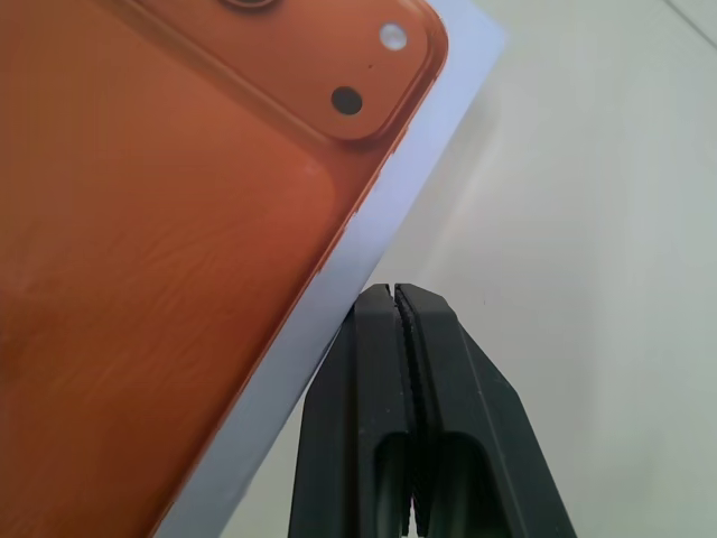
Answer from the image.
> please estimate depth for pixel <157, 261>
3.5 inches.
> Looking at this photo, what's the depth of pixel <342, 351>?
2.8 inches.
> In this picture, how far from the camera is pixel <158, 224>?
3.5 inches.
